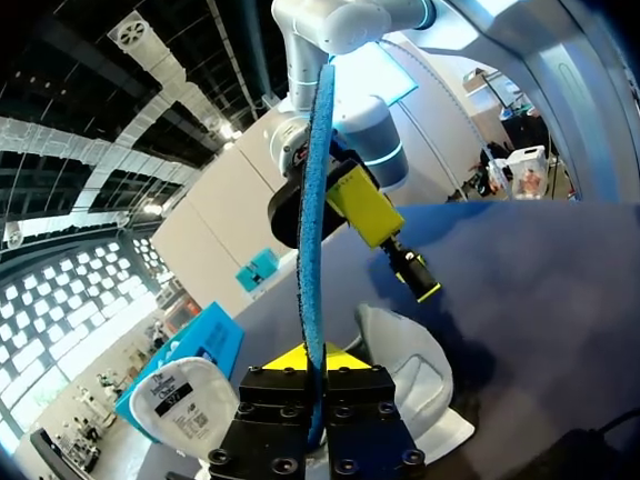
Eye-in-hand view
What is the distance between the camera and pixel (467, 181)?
Roughly 2.17 metres

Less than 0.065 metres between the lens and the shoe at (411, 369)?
Nope

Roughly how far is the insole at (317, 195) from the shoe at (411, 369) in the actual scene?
Roughly 0.10 metres

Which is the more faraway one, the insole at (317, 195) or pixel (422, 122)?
Pixel (422, 122)

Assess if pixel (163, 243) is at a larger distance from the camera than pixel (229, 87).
Nope

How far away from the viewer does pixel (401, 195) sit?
Roughly 2.20 metres

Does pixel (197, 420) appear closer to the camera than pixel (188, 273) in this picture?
Yep

